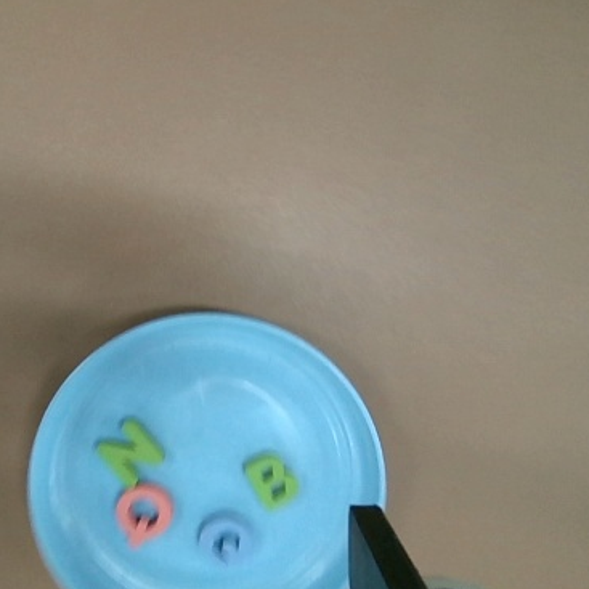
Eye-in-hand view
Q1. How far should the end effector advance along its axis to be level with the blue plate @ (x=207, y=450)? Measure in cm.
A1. 19.4

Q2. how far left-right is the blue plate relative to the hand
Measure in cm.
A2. 1.4 right

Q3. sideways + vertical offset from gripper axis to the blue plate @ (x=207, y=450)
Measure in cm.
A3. 1.4 right, 5.6 down

